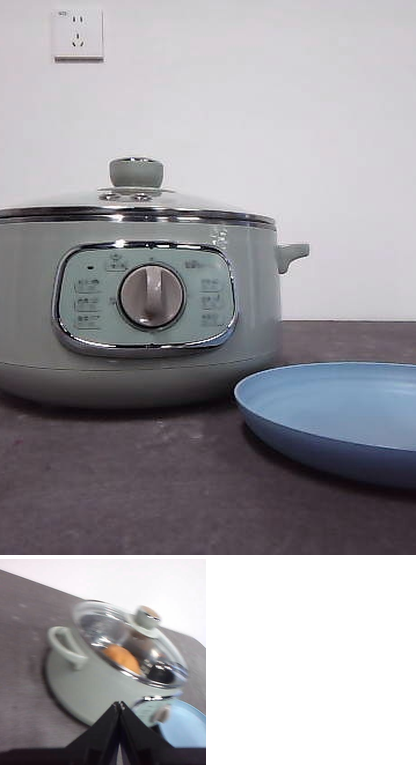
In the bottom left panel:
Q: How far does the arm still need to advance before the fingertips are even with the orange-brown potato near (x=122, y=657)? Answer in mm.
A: Around 239 mm
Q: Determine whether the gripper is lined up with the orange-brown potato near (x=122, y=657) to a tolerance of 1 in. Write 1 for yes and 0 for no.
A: 0
